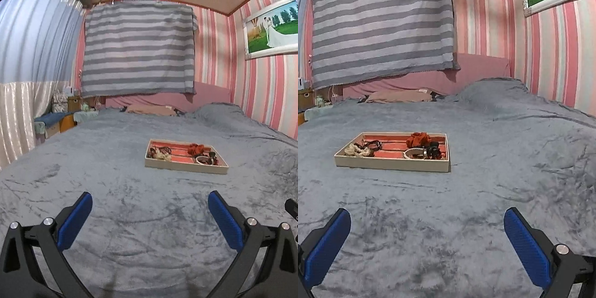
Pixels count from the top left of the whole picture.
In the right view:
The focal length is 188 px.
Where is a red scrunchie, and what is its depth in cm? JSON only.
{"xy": [418, 139], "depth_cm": 62.3}
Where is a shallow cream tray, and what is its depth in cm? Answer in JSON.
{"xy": [393, 163], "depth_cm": 49.3}
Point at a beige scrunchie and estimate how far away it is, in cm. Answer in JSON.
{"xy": [357, 150], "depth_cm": 55.1}
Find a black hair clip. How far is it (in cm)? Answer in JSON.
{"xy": [433, 150], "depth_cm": 55.7}
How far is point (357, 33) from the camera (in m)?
1.70
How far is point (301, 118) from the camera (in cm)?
180.2
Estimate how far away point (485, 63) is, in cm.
190.9
